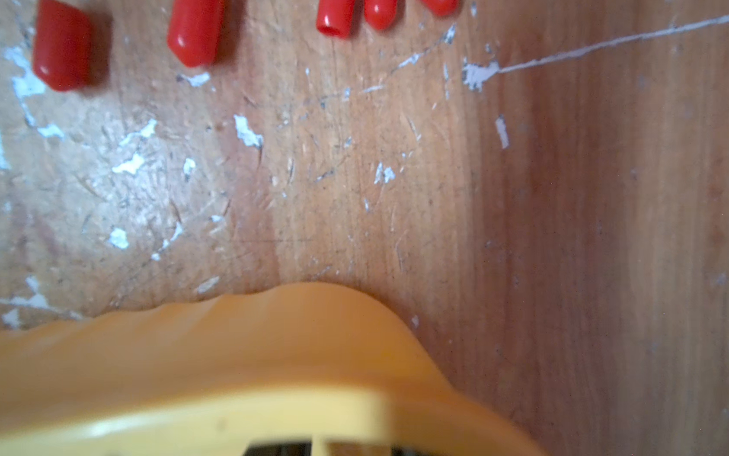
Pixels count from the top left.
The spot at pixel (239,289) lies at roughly 97 mm from the camera.
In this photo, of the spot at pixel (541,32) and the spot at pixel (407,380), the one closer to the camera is the spot at pixel (407,380).
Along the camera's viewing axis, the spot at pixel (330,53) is 90 mm out.
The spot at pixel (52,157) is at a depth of 84 mm.
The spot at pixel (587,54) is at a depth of 101 mm.
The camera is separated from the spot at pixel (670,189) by 113 mm.
